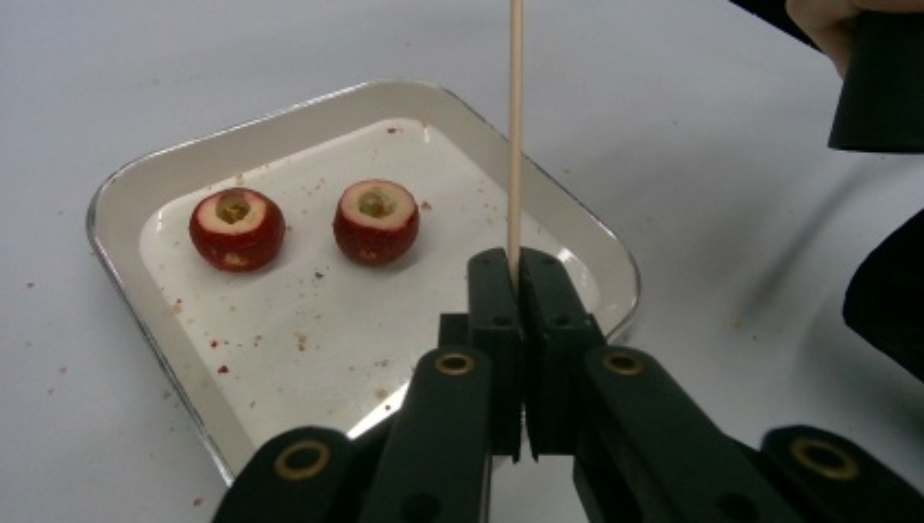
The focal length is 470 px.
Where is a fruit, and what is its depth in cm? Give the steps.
Pixel: (236, 221)
Edge pixels: (237, 188), (237, 271)
Span in the image = 271 - 188 = 83 px
Physical span ~ 2.8 cm
Distance from the camera = focal length * physical span / span in the image = 470 * 2.8 / 83 = 15.9 cm
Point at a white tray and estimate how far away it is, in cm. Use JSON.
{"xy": [290, 343], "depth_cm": 15.2}
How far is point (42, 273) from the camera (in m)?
0.154
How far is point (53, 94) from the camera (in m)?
0.199
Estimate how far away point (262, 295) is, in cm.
16.0
